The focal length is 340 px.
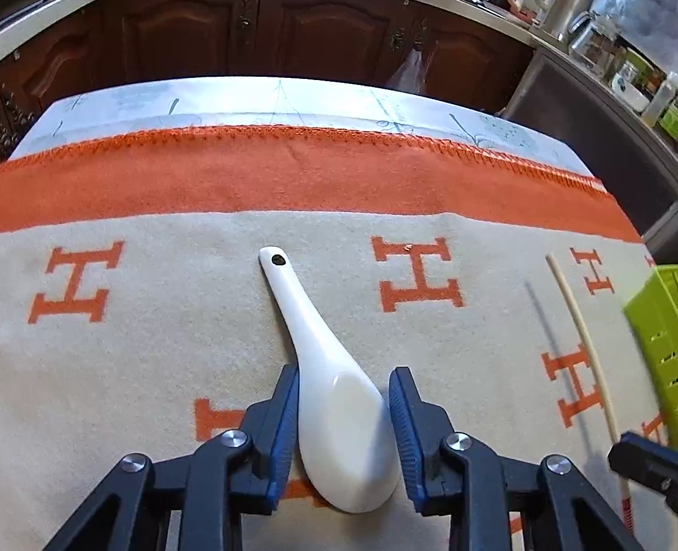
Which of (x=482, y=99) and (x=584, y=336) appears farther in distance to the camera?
(x=482, y=99)

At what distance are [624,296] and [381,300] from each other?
0.768ft

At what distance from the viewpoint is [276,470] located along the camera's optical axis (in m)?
0.070

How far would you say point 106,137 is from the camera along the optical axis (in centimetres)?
19.0

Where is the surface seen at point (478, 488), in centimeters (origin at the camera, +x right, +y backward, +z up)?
(3.0, -5.8, -4.6)

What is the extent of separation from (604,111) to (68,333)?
930mm

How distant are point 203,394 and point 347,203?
0.418 feet

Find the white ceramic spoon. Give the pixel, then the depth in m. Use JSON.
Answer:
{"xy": [337, 415], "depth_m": 0.105}

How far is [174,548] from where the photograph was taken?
0.079 metres

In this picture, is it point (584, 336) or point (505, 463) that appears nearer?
point (505, 463)

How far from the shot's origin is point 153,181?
6.73 inches

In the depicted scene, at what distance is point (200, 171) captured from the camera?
0.183m

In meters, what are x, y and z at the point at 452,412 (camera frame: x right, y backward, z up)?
(0.049, -0.132, -0.059)

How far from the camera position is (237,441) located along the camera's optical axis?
2.96 inches

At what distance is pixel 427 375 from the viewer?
0.140m

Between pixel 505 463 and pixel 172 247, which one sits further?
pixel 172 247

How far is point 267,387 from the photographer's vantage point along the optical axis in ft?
0.403

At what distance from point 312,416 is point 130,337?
0.270 feet
